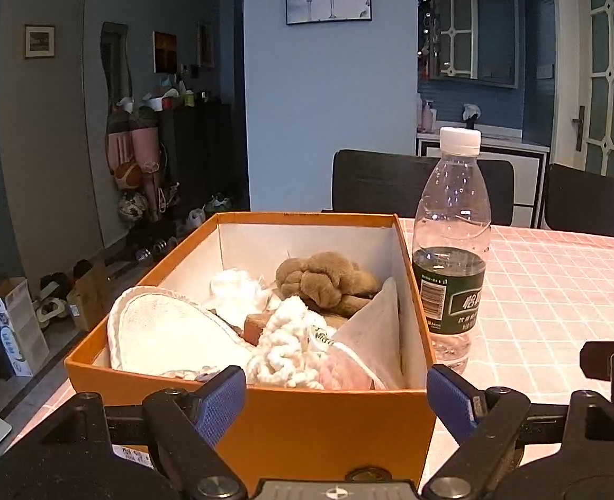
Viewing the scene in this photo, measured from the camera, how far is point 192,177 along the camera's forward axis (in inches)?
132.95

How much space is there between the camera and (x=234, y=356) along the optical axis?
0.31 meters

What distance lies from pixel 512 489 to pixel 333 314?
34.2 centimetres

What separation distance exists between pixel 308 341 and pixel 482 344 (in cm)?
27.1

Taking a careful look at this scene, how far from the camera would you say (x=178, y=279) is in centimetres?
38.3

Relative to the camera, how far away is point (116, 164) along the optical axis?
2814 millimetres

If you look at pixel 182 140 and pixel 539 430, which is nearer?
pixel 539 430

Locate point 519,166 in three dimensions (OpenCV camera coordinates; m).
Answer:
(1.220, -0.509, 2.031)

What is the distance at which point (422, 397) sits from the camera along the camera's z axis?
17.9 centimetres

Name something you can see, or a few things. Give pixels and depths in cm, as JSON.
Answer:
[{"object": "brown plush toy", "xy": [329, 279], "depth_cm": 36.6}, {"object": "orange box", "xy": [281, 428], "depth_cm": 19.6}, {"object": "white slipper", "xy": [165, 332], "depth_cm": 29.6}]

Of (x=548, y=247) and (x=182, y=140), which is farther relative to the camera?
(x=182, y=140)

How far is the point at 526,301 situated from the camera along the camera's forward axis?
49.4cm

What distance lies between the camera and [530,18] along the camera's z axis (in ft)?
6.77

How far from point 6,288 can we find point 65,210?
1013 mm

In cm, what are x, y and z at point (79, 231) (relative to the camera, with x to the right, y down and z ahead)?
(-161.6, -15.3, 247.8)

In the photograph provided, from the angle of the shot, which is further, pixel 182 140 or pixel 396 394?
pixel 182 140

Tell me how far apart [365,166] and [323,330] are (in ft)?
2.28

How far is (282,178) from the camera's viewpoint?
2300mm
